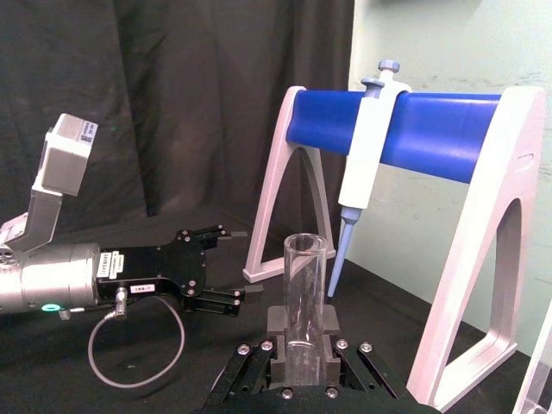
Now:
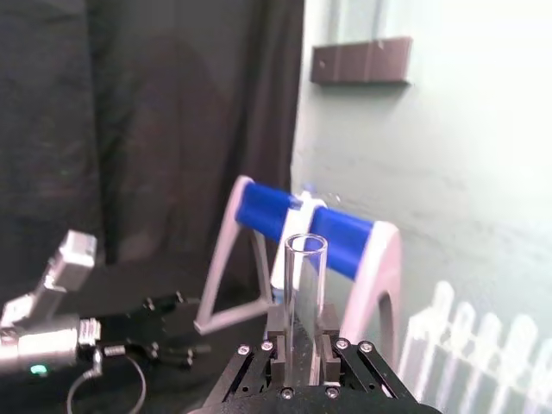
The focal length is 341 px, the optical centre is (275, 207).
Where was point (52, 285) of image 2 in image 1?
[42, 187]
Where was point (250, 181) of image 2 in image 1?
[302, 89]
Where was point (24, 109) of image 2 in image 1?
[41, 35]
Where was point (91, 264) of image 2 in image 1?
[89, 155]
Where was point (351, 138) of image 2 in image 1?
[422, 53]
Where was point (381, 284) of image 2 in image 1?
[511, 187]
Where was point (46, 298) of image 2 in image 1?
[41, 209]
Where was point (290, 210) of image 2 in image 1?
[364, 100]
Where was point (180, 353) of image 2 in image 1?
[225, 293]
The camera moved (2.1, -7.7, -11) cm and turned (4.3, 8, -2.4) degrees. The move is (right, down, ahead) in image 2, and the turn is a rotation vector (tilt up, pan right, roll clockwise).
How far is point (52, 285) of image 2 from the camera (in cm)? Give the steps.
In image 1: (42, 187)
Lens distortion: small
Without the rotation = (42, 187) rotated by (-4.3, -8, 2.4) degrees = (-34, 200)
Shift in x = -34 − 52 = -86 px
Pixels from centre = -34 − 275 = -309 px
Depth = (focal length × move right − pixels from centre × move ahead) ÷ shift = (341 × 2.1 − (-309) × (-11)) ÷ (-86) = (716.1 − 3399) ÷ (-86) = -2682.9 ÷ (-86) = 31.2 cm
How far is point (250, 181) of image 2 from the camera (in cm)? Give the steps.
In image 1: (302, 89)
Lens distortion: small
Without the rotation = (302, 89) rotated by (-4.3, -8, 2.4) degrees = (258, 117)
Shift in y = 117 − 181 = -64 px
Pixels from centre = 117 − 207 = -90 px
Depth = (focal length × move down − pixels from centre × move ahead) ÷ shift = (341 × (-7.7) − (-90) × (-11)) ÷ (-64) = (-2625.7 − 990) ÷ (-64) = -3615.7 ÷ (-64) = 56.5 cm
